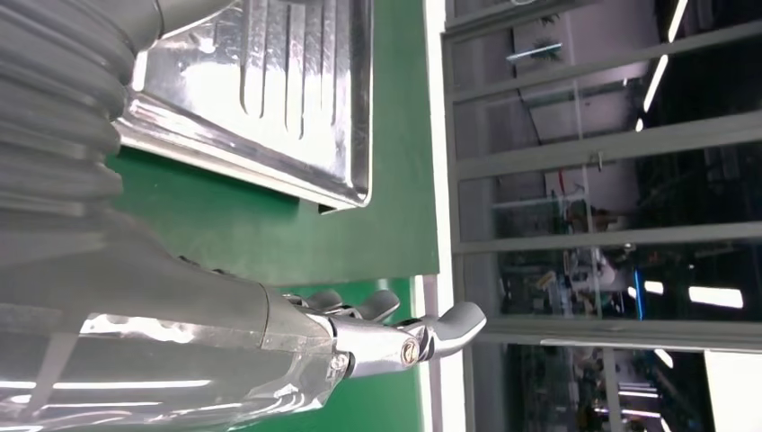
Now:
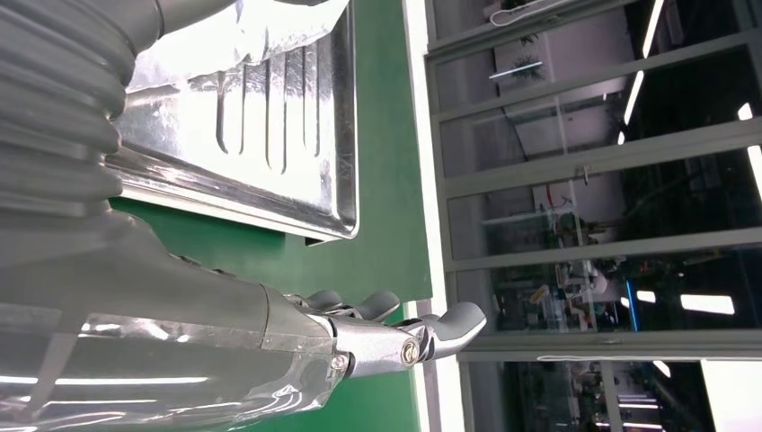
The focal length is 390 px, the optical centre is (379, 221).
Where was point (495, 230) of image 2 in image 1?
[505, 214]
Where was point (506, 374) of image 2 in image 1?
[508, 356]
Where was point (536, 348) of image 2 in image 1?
[539, 332]
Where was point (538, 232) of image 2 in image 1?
[548, 218]
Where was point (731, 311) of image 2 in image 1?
[740, 305]
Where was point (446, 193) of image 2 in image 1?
[457, 174]
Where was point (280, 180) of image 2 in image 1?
[298, 145]
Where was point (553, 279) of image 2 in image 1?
[560, 266]
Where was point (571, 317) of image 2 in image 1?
[576, 304]
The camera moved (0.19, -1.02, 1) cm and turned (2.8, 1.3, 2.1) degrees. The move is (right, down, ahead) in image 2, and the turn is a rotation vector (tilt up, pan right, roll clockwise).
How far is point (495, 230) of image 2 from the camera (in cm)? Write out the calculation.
Same point in image 1: (505, 214)
Lens distortion: small
Corrected for the turn = (505, 214) rotated by (-2.8, -1.3, -2.1) degrees = (495, 229)
Parallax in y = 229 − 230 = -1 px, too small to triangulate
Depth ≈ 295.1 cm
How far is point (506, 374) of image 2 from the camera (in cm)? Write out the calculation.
Same point in image 1: (508, 356)
Lens distortion: small
Corrected for the turn = (508, 356) rotated by (-2.8, -1.3, -2.1) degrees = (506, 372)
Parallax in y = 372 − 374 = -2 px, too small to triangulate
Depth ≈ 277.8 cm
